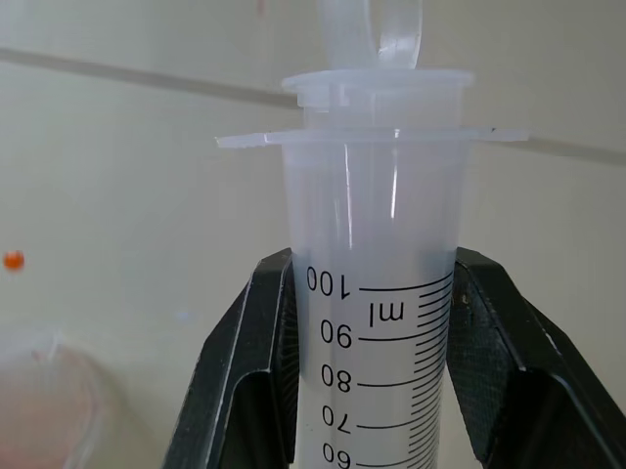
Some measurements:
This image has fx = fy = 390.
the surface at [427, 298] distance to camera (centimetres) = 7.4
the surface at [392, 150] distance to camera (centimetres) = 6.8
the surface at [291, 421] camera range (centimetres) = 7.0
